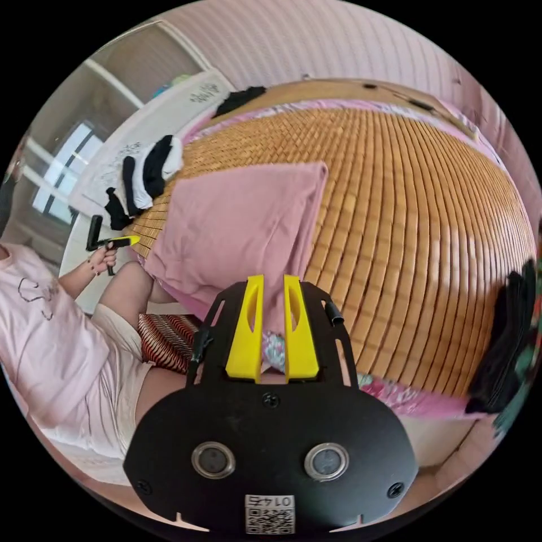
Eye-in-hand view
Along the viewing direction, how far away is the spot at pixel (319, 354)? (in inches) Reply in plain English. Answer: In camera coordinates, the spot at pixel (319, 354) has a depth of 2.5 in.
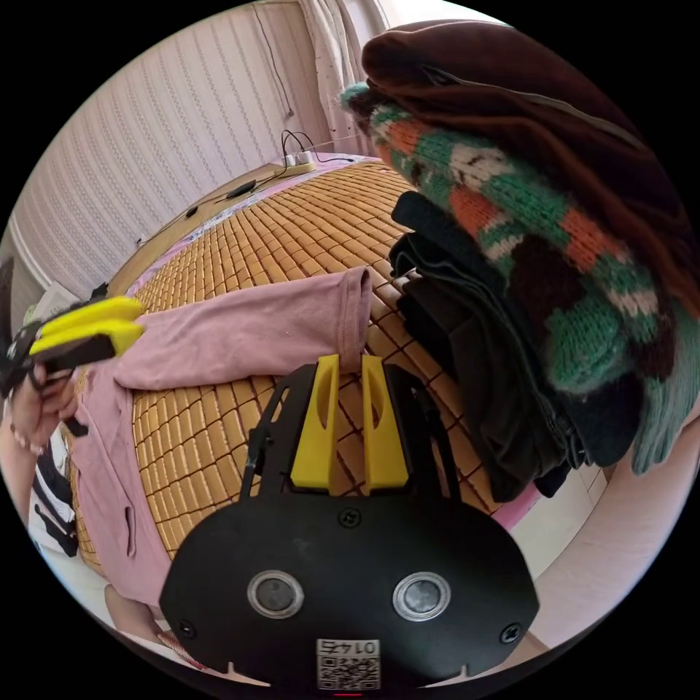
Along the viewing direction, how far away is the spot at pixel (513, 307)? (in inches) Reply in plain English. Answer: In camera coordinates, the spot at pixel (513, 307) has a depth of 3.3 in.
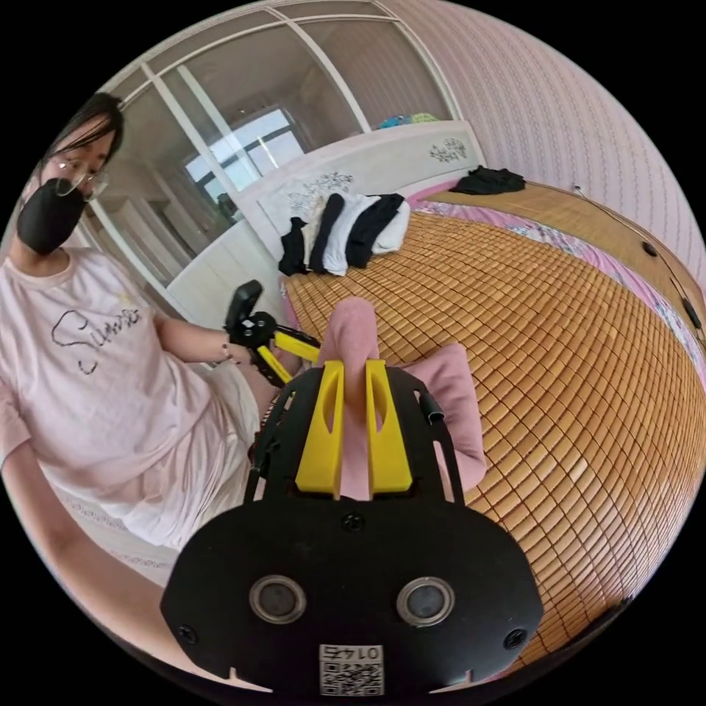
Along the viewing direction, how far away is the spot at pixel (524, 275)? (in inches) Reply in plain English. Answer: In camera coordinates, the spot at pixel (524, 275) has a depth of 16.4 in.
